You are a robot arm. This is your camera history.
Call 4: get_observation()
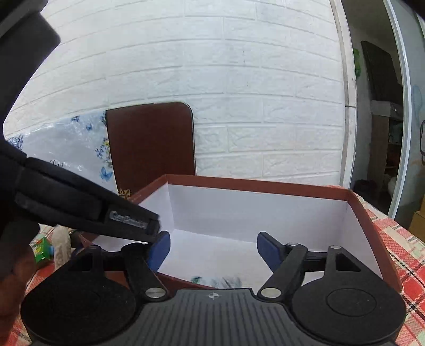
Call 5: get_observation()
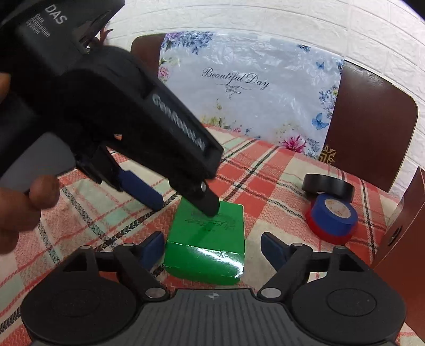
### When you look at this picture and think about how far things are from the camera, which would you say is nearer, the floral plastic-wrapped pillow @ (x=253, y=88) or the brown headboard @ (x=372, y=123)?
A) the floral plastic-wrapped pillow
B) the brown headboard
B

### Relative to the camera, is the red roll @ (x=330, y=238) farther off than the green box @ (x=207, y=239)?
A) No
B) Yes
B

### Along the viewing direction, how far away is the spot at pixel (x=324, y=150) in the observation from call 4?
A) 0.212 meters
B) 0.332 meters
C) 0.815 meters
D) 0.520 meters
D

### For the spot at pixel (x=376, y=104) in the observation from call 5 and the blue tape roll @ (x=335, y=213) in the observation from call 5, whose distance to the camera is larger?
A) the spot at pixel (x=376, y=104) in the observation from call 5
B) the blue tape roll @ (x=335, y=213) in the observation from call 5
A

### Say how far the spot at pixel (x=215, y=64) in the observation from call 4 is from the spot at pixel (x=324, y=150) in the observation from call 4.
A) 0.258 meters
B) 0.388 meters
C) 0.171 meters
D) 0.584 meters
B

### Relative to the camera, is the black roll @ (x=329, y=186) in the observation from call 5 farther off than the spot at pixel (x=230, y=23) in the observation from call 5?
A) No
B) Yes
A

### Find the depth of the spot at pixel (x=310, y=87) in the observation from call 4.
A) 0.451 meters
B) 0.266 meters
A

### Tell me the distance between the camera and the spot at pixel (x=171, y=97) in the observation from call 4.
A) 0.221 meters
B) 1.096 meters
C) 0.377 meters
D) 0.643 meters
C

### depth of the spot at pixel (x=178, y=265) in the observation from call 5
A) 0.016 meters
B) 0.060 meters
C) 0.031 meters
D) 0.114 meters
D

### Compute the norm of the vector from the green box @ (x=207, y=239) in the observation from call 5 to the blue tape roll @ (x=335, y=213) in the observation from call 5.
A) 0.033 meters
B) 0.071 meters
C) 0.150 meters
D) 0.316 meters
C

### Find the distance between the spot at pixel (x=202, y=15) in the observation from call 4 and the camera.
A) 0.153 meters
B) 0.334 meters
B

